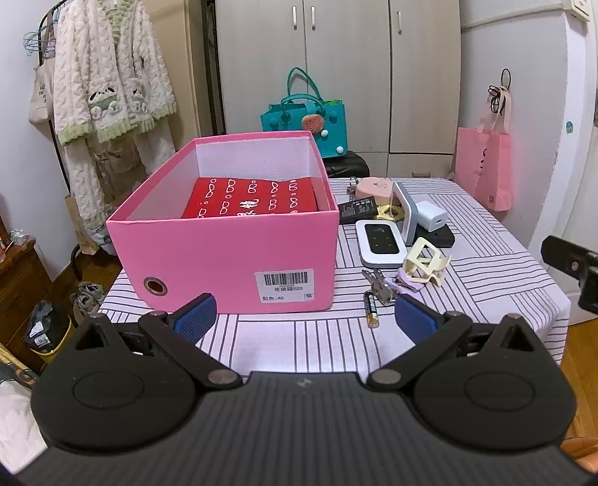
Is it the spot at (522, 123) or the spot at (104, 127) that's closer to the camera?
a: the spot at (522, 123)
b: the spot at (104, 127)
a

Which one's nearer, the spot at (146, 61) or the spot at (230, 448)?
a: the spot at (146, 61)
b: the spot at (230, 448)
b

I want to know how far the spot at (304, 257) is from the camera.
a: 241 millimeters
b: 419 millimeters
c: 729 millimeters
a

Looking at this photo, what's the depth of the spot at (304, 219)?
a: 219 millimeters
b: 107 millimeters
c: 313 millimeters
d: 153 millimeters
a

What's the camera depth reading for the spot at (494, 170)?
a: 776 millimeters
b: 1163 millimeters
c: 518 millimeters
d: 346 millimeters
a

